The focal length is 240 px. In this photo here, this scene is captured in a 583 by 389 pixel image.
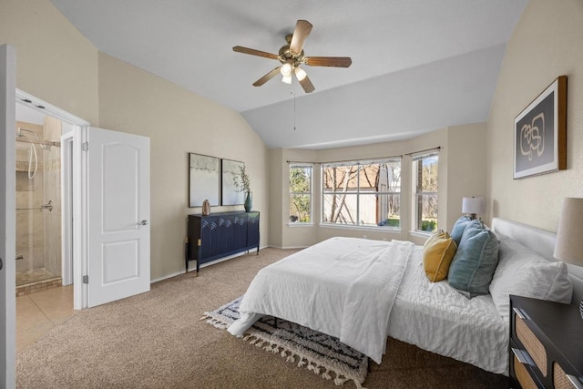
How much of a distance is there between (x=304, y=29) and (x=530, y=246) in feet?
8.09

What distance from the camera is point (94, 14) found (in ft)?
7.52

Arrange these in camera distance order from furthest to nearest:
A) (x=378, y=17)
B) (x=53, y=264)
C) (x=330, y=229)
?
(x=330, y=229), (x=53, y=264), (x=378, y=17)

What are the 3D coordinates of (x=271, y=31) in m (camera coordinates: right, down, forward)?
(-0.20, -1.69, 2.47)

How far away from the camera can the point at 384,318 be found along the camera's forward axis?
5.16 ft

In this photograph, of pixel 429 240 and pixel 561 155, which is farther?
pixel 429 240

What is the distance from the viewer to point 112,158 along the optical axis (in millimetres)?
2820

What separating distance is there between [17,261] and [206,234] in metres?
2.62

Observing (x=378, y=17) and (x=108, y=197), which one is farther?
(x=108, y=197)

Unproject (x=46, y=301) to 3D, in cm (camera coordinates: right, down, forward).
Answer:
(-285, 125, 278)

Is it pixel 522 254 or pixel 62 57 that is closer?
pixel 522 254

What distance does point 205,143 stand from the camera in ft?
13.7

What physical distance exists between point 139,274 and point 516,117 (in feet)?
15.0

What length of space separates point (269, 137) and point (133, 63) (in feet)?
9.10

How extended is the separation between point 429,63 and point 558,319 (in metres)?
3.10

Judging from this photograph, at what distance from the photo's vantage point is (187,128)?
388cm

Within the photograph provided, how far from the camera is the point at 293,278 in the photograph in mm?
1983

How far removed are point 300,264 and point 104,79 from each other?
10.5ft

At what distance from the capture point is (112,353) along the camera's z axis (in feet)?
6.26

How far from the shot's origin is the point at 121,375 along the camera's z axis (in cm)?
169

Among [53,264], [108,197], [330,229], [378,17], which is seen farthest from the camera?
[330,229]

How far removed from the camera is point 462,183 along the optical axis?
153 inches

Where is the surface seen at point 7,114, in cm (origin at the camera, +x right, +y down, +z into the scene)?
(-138, -39, 116)
